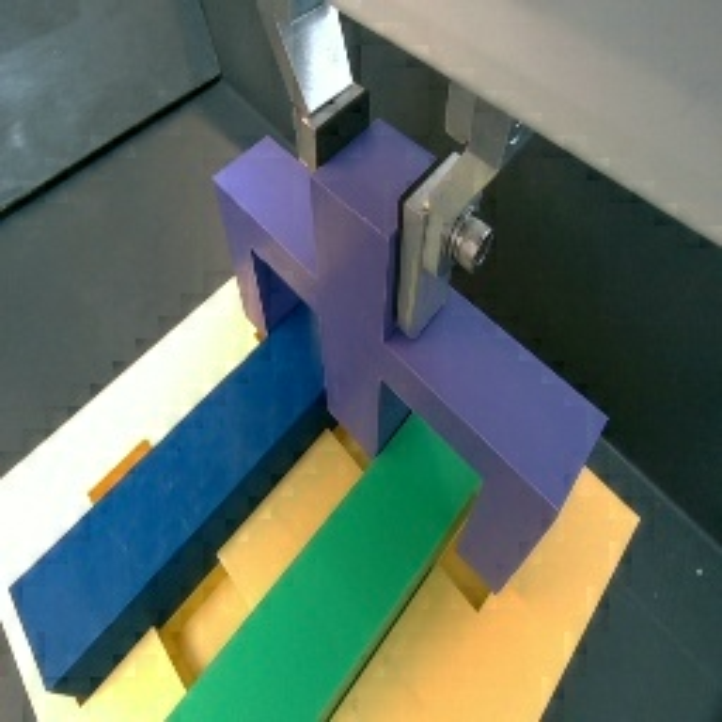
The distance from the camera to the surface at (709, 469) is 10 inches.
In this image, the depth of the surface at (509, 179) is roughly 11 inches.
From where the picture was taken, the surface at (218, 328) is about 10 inches away.
